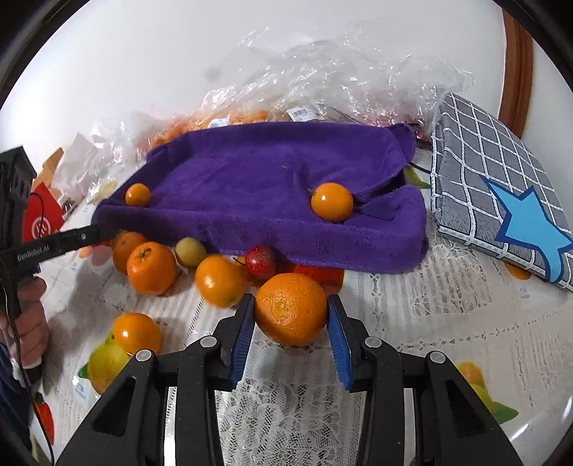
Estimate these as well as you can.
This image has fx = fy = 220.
| distance camera to pixel (x=230, y=224) | 5.9 inches. |
| line length pixel (x=328, y=350) to pixel (x=137, y=209) | 8.1 inches. |
| pixel (x=328, y=350) distance to camera | 4.6 inches. |
| closest between pixel (x=137, y=209) and pixel (x=425, y=269) | Pixel (x=425, y=269). |
| depth at pixel (x=247, y=426) | 3.5 inches. |
| distance between pixel (x=247, y=426) and pixel (x=215, y=77) | 21.4 inches. |
